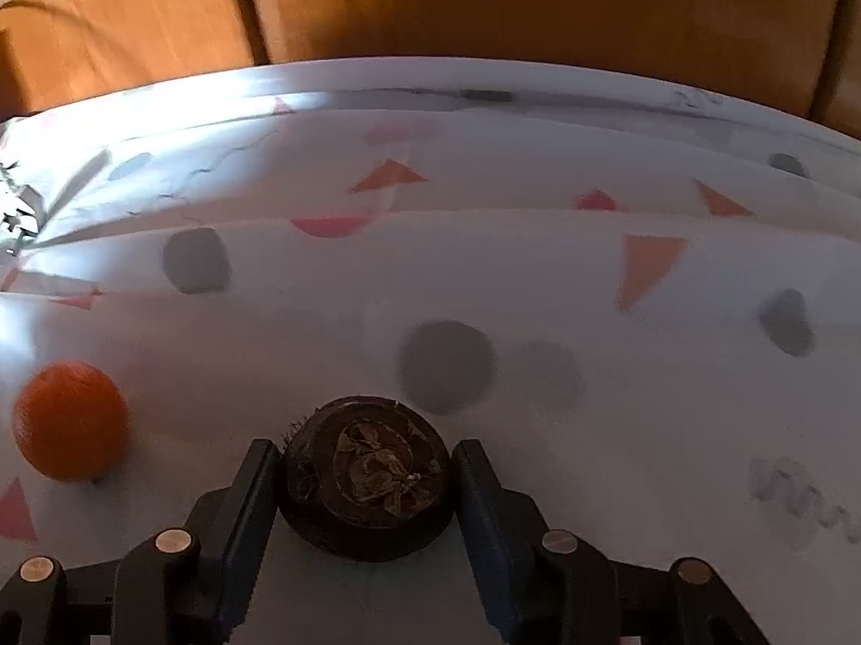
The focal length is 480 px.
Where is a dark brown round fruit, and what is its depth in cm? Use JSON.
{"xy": [364, 483], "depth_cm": 10.3}
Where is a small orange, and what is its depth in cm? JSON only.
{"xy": [68, 413], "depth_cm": 11.5}
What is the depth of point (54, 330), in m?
0.167
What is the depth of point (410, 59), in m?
0.237
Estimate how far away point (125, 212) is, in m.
0.218
